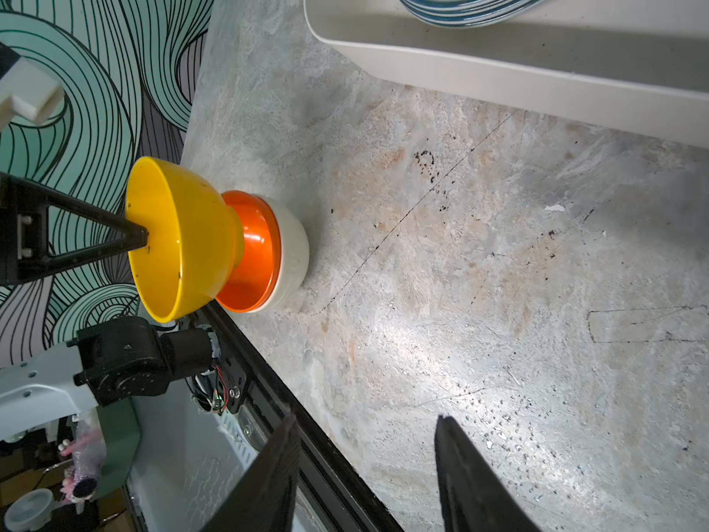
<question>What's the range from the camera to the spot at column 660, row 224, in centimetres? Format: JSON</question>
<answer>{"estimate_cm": 16.6}</answer>
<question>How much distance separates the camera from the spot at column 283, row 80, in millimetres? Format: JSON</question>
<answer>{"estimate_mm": 377}</answer>
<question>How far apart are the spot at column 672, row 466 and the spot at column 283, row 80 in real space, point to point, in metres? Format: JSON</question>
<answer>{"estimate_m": 0.473}</answer>
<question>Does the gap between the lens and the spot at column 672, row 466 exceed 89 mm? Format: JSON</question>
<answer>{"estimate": true}</answer>
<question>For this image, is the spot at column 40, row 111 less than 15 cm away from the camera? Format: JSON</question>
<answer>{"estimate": false}</answer>
